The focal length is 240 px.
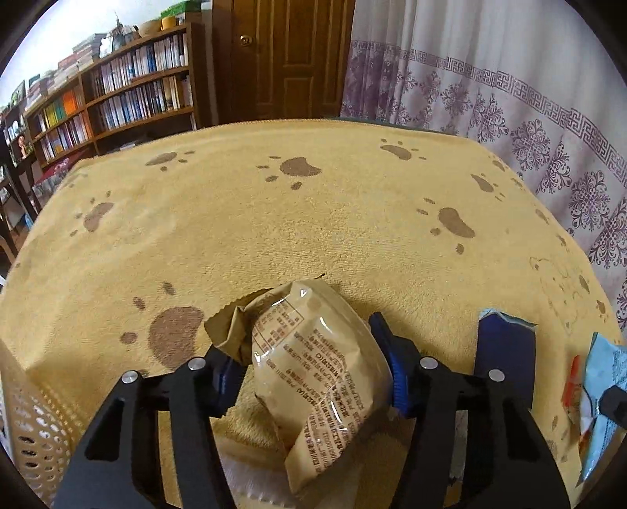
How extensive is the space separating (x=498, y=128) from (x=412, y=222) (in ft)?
1.625

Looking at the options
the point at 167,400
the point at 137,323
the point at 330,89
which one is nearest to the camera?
the point at 167,400

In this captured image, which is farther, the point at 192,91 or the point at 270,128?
the point at 192,91

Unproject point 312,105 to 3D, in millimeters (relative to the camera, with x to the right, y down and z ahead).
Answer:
(5, -959, 1323)

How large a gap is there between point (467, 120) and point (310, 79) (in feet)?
3.375

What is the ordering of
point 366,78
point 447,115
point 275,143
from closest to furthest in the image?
point 275,143
point 447,115
point 366,78

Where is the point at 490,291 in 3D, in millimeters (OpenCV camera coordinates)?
(143, 28, 153)

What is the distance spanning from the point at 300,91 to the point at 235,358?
1576 mm

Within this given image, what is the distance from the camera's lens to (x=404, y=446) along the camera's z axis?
0.088 m

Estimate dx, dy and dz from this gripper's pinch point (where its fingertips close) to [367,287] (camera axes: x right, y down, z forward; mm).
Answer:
(37, -15, 21)

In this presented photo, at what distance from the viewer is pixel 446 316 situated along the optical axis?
0.459 ft

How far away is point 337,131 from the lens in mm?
310

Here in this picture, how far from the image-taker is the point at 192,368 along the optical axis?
0.234 feet

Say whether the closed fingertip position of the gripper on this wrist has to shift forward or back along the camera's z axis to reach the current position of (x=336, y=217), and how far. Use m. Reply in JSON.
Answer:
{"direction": "forward", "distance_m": 0.061}

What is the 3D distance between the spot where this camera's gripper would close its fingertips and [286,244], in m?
0.061

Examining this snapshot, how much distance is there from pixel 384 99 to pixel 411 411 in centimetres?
124.7

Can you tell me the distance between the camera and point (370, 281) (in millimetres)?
155

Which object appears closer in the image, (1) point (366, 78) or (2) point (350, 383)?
(2) point (350, 383)

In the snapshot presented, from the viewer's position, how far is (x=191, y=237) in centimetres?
16.7

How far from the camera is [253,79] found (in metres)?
1.145

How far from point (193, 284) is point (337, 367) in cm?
11.2

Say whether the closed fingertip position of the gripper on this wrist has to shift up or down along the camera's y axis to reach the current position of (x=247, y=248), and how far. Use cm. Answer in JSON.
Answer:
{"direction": "up", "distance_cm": 4.0}

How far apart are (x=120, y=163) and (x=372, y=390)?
36.8 centimetres

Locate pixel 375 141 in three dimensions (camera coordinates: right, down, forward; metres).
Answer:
(0.089, -0.161, 0.300)

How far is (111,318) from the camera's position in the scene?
0.117 metres

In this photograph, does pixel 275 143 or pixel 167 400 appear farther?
pixel 275 143

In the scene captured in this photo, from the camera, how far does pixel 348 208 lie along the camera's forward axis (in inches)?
7.88
